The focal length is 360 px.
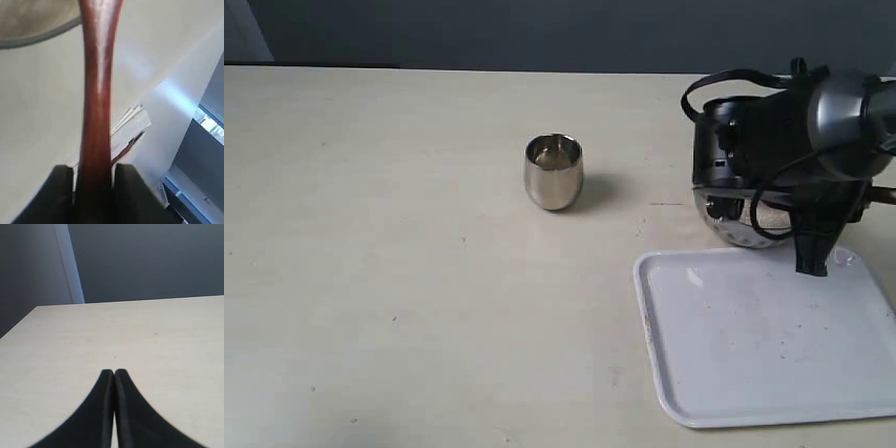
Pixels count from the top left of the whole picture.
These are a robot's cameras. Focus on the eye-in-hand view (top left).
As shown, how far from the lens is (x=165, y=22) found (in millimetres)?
399

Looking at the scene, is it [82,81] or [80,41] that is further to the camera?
[82,81]

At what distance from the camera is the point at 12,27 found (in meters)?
0.120

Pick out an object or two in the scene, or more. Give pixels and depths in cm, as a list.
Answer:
- spoon (96, 81): 9.7 cm

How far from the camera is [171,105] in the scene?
0.736 metres

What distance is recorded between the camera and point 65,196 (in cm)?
9.4

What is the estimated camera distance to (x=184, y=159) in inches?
112.94

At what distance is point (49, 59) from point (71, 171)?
0.174 metres

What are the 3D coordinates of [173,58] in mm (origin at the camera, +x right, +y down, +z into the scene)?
(88, -77, 512)

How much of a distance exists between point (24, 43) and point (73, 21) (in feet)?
0.079

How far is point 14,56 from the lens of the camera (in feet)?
0.768

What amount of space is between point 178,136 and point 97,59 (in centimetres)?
115.3

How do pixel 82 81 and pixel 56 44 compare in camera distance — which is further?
pixel 82 81

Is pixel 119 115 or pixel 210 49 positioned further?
pixel 210 49

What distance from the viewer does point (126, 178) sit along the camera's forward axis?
105 mm

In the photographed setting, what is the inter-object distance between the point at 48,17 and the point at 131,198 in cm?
7.6

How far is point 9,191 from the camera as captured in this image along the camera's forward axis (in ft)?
1.323

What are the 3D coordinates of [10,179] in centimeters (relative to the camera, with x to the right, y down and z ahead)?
(-10.9, 7.2, 38.1)
